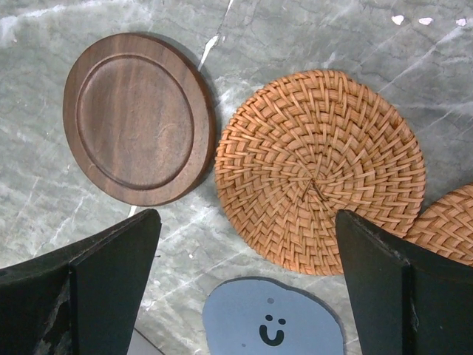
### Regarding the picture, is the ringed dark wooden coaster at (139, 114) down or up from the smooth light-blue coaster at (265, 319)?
Up

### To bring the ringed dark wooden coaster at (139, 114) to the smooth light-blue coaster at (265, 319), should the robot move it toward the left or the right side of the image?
Right

